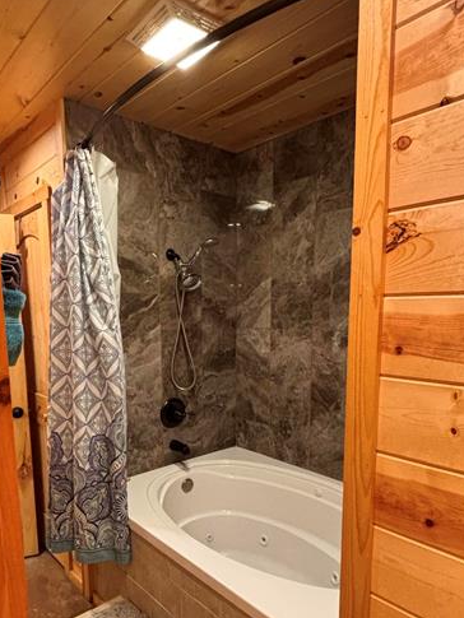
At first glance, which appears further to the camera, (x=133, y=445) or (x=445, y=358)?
(x=133, y=445)

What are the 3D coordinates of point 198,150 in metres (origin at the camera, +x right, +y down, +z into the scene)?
(-0.20, -0.87, 2.55)

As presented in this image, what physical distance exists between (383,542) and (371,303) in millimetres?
483

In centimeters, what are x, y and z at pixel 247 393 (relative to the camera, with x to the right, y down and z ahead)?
(10, 55, 262)

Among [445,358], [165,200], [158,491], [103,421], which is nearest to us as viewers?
[445,358]

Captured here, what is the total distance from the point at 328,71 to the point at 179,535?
197 cm

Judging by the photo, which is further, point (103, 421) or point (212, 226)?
point (212, 226)

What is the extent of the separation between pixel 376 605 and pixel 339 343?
1.47 meters

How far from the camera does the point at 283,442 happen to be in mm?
2420

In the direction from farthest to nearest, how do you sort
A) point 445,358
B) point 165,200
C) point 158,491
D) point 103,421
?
point 165,200
point 158,491
point 103,421
point 445,358

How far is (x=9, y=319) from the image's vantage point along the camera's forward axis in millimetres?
1066

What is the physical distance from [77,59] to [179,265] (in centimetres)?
102

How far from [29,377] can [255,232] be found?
1554 millimetres

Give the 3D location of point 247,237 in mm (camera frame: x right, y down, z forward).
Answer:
(91, -410, 2653)

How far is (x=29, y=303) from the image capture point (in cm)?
223

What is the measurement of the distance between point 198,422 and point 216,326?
0.60 metres

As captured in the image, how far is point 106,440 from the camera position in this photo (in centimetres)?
172

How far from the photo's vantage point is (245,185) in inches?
105

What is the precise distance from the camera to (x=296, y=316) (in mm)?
2381

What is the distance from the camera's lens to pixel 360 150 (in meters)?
0.90

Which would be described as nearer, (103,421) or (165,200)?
(103,421)

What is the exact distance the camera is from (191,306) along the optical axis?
2.49 m

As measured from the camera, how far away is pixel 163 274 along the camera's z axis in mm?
2360
